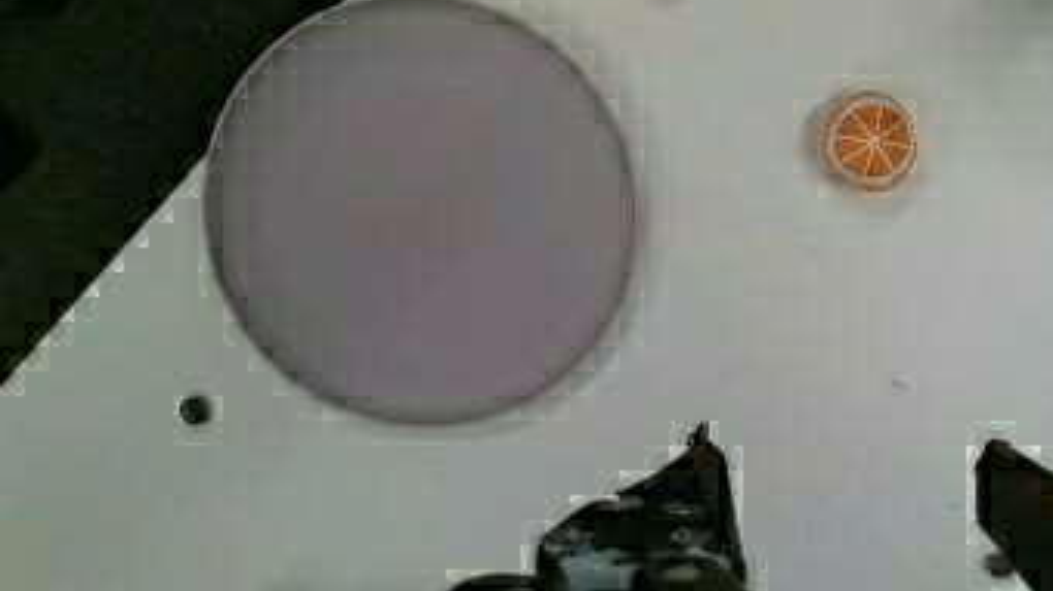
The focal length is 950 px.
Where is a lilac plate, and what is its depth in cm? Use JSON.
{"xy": [419, 208], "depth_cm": 49.1}
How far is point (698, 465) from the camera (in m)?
0.147
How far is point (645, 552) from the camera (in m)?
0.117
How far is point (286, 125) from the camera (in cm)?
48.1
